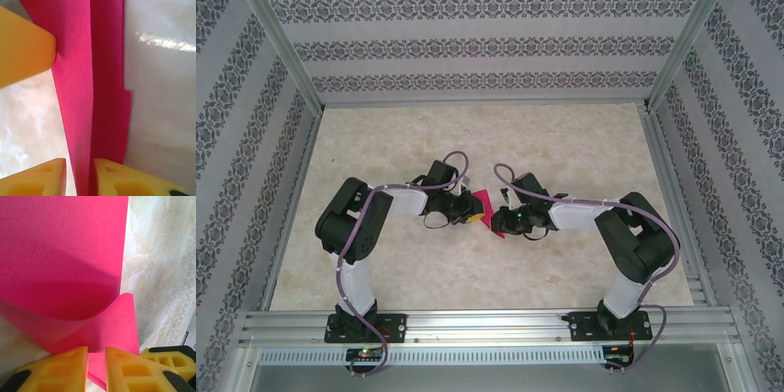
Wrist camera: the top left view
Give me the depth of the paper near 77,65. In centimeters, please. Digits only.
10

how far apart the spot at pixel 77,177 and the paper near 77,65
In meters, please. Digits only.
0.05

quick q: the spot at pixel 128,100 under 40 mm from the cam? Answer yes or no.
No.

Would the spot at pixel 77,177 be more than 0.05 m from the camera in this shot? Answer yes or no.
Yes.

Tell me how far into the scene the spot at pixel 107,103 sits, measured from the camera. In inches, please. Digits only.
4

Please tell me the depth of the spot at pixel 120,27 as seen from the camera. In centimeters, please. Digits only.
9

